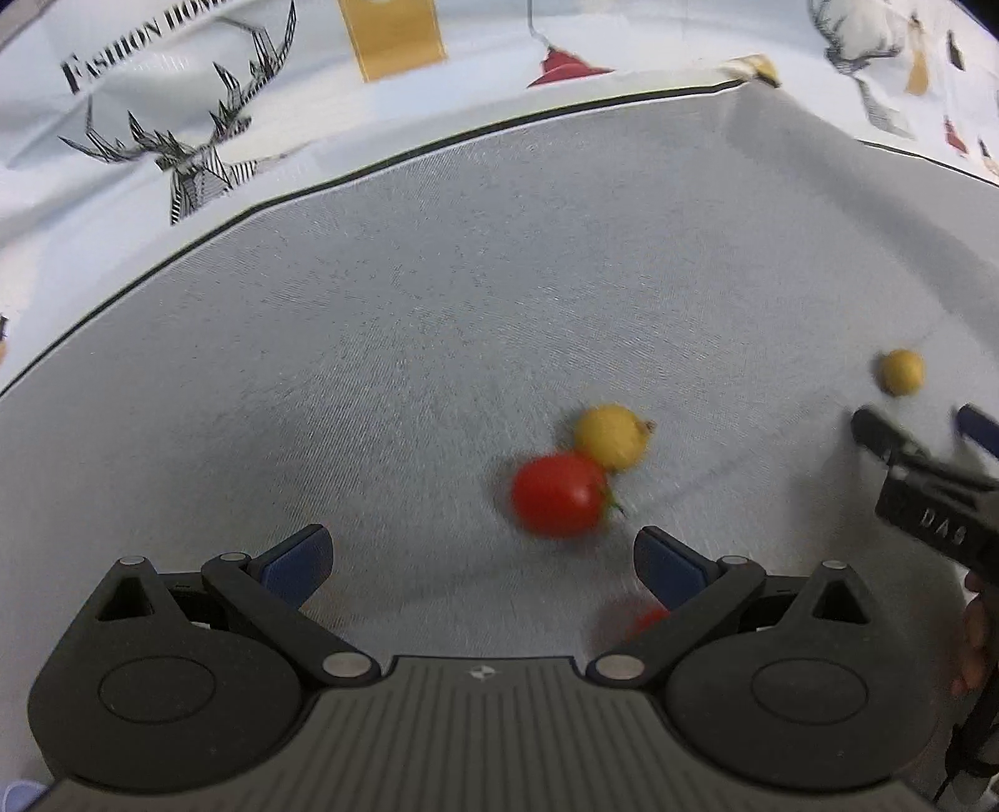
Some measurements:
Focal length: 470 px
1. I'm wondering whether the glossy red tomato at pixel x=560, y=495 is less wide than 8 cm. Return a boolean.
True
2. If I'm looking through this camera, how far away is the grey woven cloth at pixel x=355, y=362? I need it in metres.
About 0.185 m
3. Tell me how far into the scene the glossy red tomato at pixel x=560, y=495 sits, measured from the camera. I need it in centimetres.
About 14.6 cm
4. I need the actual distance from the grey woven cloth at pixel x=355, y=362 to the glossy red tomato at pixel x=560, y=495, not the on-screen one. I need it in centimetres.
About 9.8 cm
